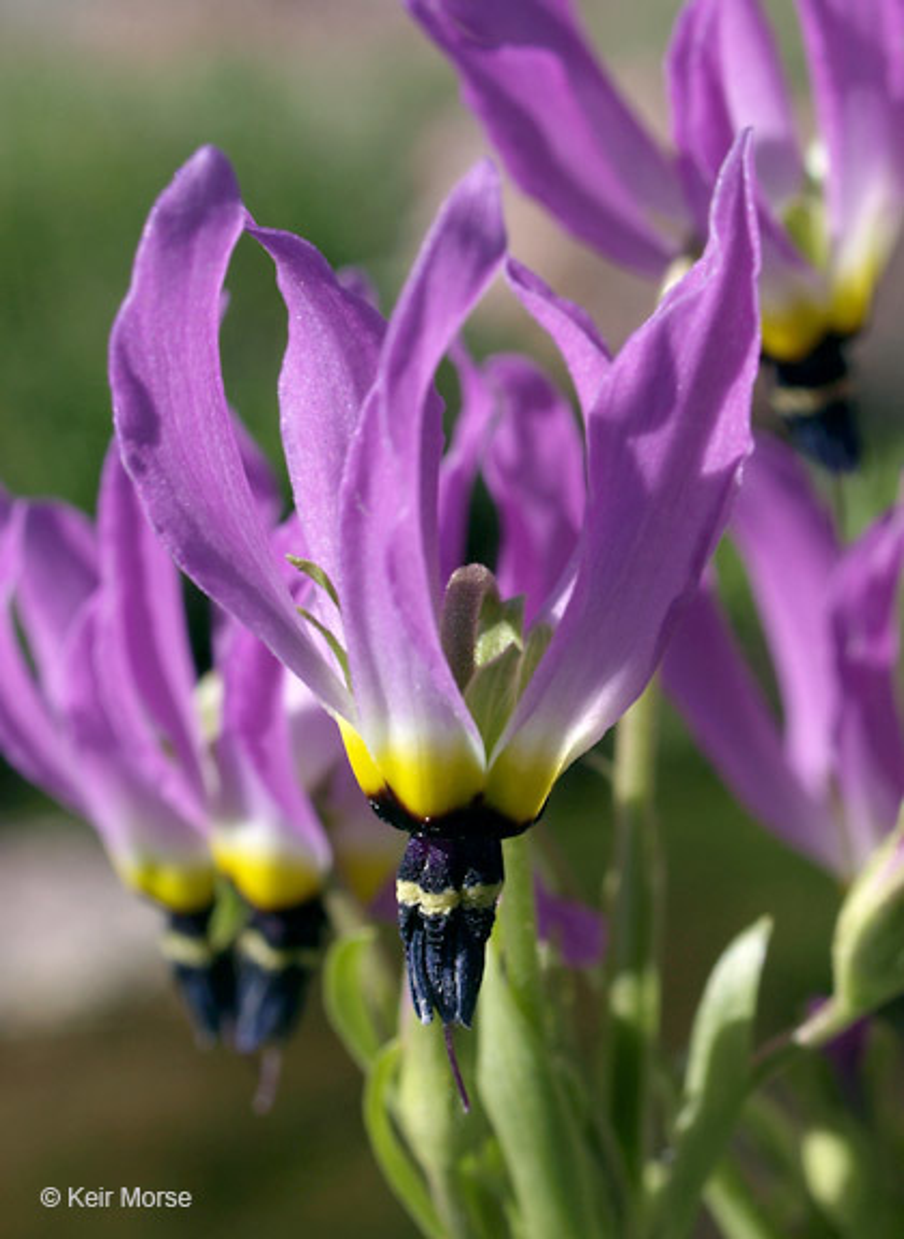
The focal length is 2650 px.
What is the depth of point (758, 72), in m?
0.088
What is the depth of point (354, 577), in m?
0.065
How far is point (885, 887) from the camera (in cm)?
7.4
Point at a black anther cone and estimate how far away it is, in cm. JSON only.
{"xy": [450, 926], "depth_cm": 6.6}
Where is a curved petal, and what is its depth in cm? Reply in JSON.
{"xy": [644, 500], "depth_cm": 6.5}
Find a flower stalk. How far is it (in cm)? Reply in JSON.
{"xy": [636, 936], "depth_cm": 8.0}
